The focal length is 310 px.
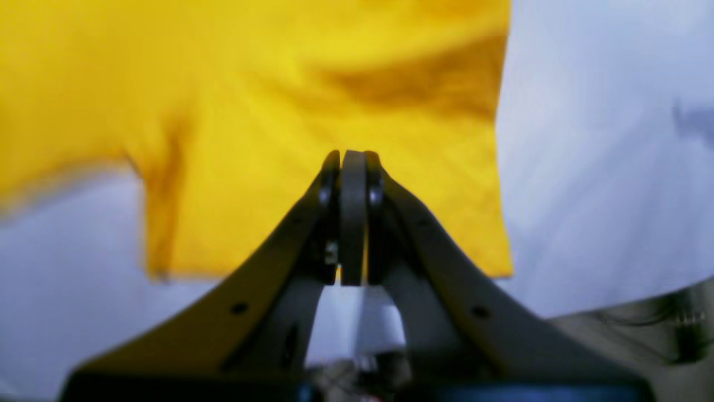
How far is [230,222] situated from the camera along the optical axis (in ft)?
0.607

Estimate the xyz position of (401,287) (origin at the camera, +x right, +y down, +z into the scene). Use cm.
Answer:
(1.2, 2.3, 8.3)

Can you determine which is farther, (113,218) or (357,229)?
(113,218)

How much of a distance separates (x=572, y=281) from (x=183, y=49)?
0.271 meters

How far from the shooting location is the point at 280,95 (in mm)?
187

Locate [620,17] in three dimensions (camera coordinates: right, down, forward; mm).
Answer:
(150, -105, 172)

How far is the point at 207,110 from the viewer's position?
19.1 centimetres

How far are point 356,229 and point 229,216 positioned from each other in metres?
0.121

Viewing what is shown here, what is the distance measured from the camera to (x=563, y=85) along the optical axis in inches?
6.82

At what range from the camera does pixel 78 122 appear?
20.0 cm

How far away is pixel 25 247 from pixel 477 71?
0.309 metres

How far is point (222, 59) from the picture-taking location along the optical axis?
192 millimetres

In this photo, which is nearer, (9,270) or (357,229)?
(357,229)

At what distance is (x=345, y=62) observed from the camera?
18.5cm

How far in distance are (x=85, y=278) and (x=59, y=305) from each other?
2.5 centimetres

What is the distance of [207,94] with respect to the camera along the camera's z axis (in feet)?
0.628
